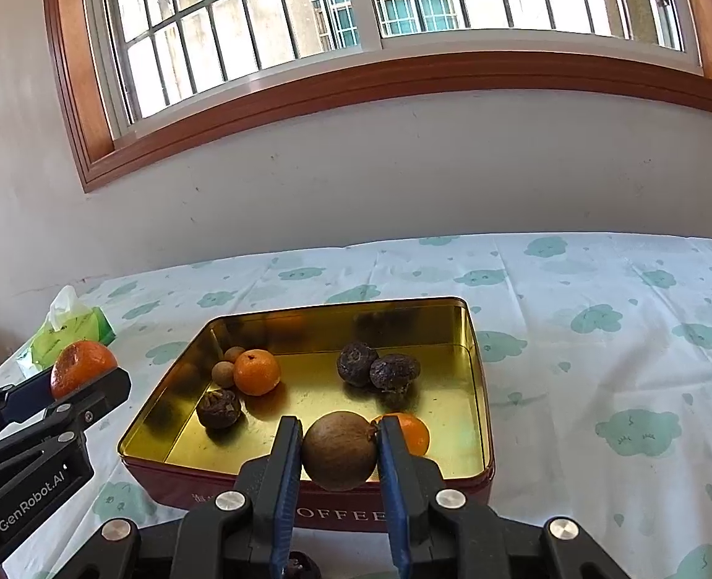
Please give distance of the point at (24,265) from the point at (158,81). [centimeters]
86.2 cm

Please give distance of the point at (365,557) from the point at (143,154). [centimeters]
86.9 cm

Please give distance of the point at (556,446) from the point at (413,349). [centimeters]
15.5 cm

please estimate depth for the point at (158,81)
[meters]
0.868 m

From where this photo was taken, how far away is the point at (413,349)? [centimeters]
33.4 cm

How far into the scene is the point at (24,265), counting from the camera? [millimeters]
1037 mm

